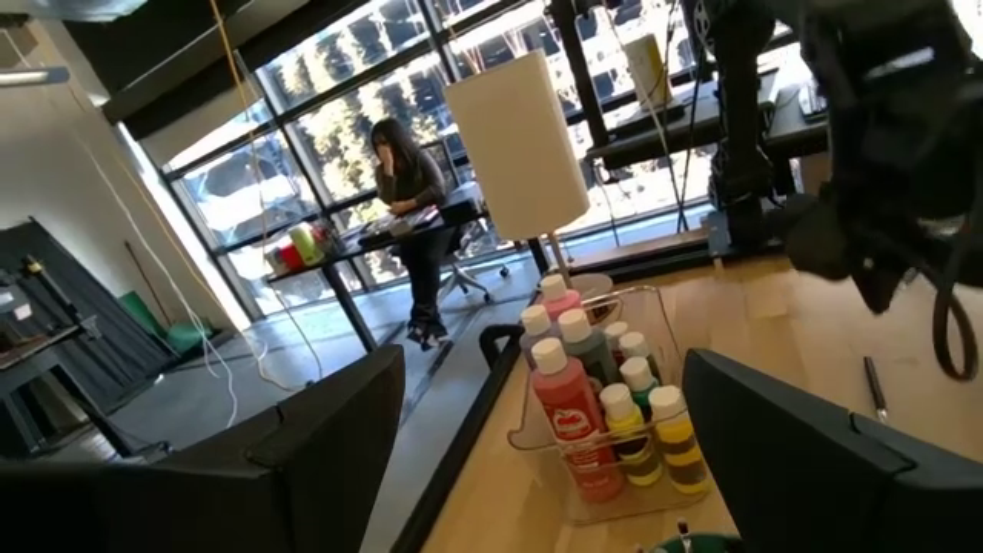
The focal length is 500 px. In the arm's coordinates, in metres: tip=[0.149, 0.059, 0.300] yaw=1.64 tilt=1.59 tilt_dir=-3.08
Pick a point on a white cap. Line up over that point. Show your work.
White cap: at (575, 324)
Where the gripper would land: below the image
Offset right in the image ~ 0.013 m
Offset up in the image ~ 0.333 m
Image right, in the arm's axes = (cos(yaw), sin(yaw)) = (cos(1.64), sin(1.64)) = (-0.069, 0.998)
Image up, in the arm's axes = (-sin(yaw), cos(yaw)) = (-0.998, -0.069)
Move = offset right * image right + offset up * image up = 0.013 * (-0.069, 0.998) + 0.333 * (-0.998, -0.069) = (-0.333, -0.010) m
New position = tip + move = (0.149, 0.059) + (-0.333, -0.010) = (-0.184, 0.049) m
Length of the move = sqrt((-0.333)**2 + (-0.010)**2) = 0.333 m
Lined up before the move (within 0.02 m)? 0.333 >= 0.02, so no
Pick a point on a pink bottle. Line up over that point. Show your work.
Pink bottle: at (561, 386)
Where the gripper would land: below the image
Offset right in the image ~ -0.016 m
Offset up in the image ~ 0.284 m
Image right, in the arm's axes = (cos(yaw), sin(yaw)) = (cos(1.64), sin(1.64)) = (-0.069, 0.998)
Image up, in the arm's axes = (-sin(yaw), cos(yaw)) = (-0.998, -0.069)
Move = offset right * image right + offset up * image up = -0.016 * (-0.069, 0.998) + 0.284 * (-0.998, -0.069) = (-0.282, -0.036) m
New position = tip + move = (0.149, 0.059) + (-0.282, -0.036) = (-0.133, 0.023) m
Length of the move = sqrt((-0.282)**2 + (-0.036)**2) = 0.284 m
Lined up before the move (within 0.02 m)? 0.284 >= 0.02, so no
